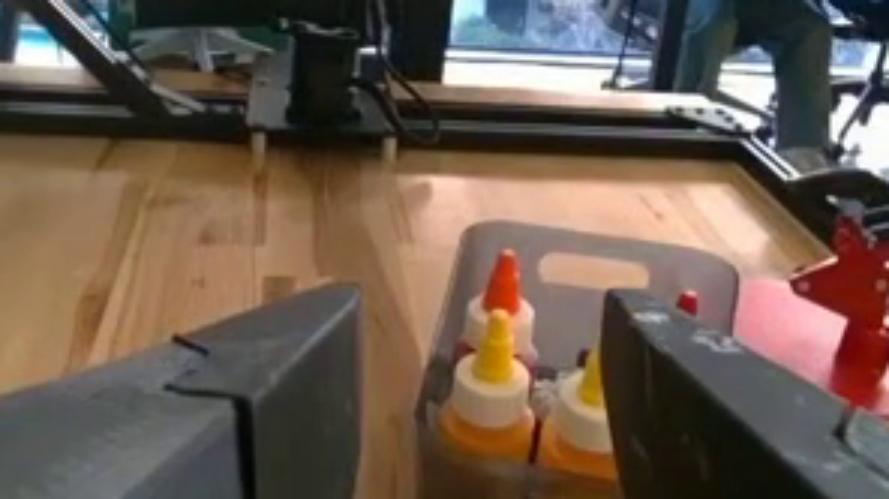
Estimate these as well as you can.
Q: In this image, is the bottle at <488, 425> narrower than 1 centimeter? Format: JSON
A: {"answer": false}
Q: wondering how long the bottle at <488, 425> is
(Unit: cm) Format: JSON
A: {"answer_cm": 4.6}
